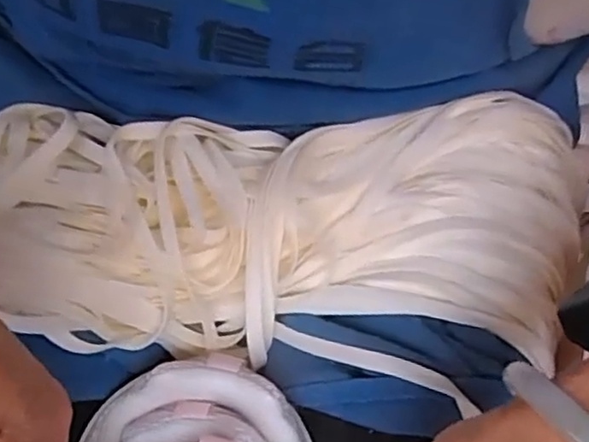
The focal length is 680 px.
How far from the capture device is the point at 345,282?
328 millimetres

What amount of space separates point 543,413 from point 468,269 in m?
0.130

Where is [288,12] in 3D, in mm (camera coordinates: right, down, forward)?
(-2, -82, 272)

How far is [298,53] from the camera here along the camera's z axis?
0.287m

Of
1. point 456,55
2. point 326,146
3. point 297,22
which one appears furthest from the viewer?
point 326,146

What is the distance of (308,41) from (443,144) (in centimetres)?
9.7

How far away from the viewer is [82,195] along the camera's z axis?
0.314 meters

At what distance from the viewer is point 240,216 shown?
1.058 feet

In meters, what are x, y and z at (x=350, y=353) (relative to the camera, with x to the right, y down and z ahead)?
(0.026, 0.061, 0.308)

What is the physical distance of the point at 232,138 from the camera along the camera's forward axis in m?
0.340

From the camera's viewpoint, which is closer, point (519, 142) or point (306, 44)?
point (306, 44)

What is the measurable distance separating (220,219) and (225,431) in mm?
97

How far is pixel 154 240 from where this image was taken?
315 mm

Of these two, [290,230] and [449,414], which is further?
[290,230]

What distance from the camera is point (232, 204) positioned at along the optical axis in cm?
32.3

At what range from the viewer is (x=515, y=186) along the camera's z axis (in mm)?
341

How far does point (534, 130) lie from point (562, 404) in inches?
8.07

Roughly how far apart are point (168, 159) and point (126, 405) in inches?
4.49

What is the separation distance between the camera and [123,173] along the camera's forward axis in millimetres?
312

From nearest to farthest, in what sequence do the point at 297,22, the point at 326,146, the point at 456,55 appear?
the point at 297,22
the point at 456,55
the point at 326,146

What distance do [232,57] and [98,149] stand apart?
0.256ft

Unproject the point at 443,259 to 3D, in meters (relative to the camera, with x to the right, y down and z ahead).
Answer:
(0.070, 0.018, 0.318)

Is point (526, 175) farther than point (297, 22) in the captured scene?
Yes
